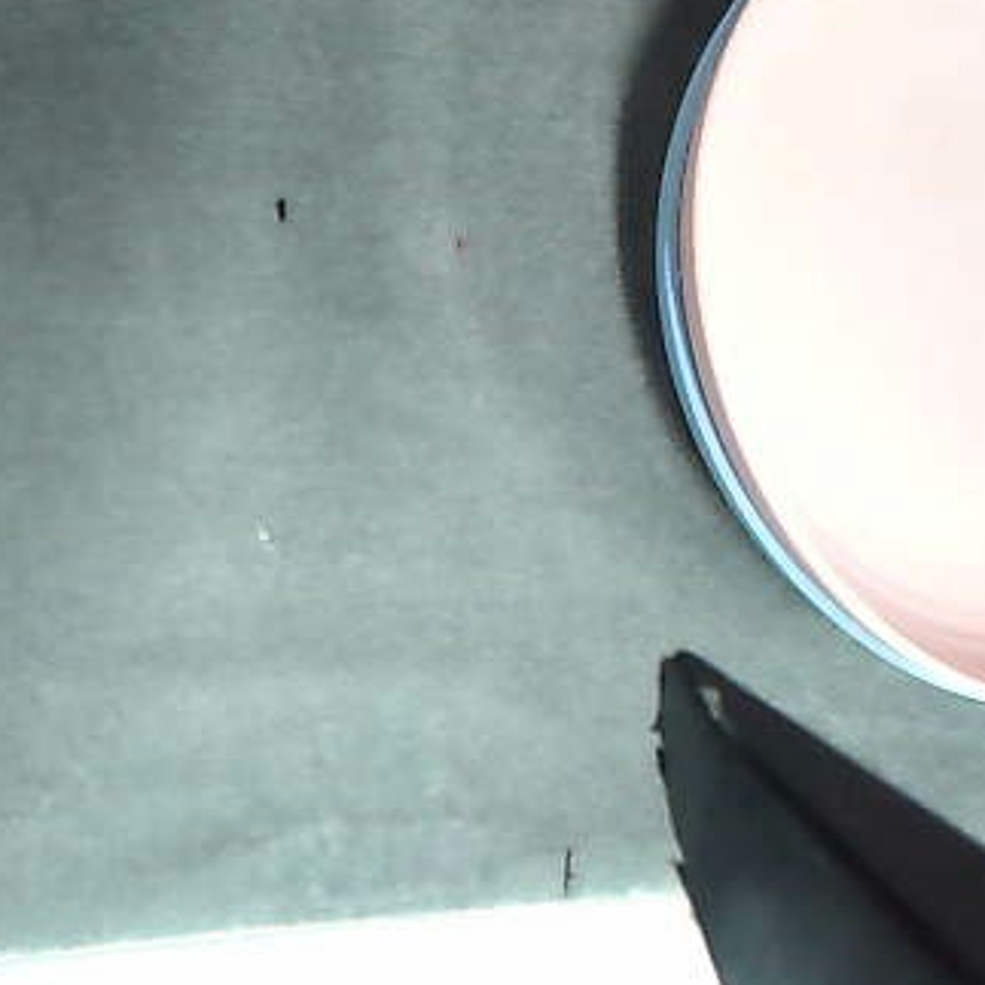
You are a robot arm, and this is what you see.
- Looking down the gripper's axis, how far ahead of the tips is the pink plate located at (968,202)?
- ~0.236 metres
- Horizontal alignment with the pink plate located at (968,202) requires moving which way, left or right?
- right
